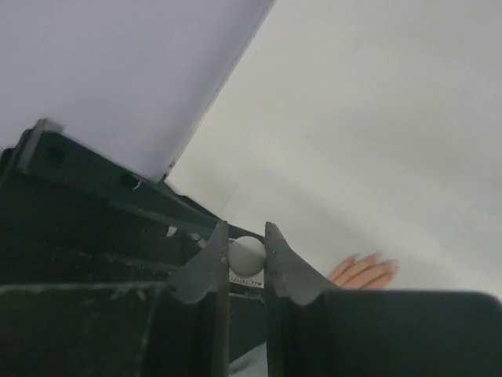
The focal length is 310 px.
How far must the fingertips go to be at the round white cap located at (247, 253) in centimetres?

About 3.1 cm.

